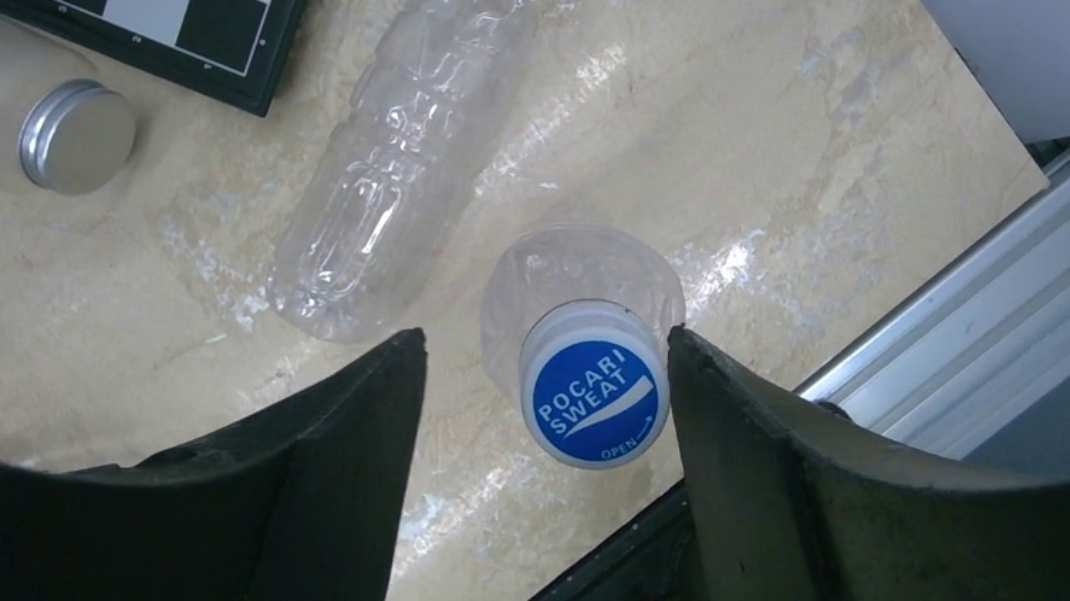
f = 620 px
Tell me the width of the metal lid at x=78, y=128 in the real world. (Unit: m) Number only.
0.047
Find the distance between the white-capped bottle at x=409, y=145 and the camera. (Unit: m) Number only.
0.261
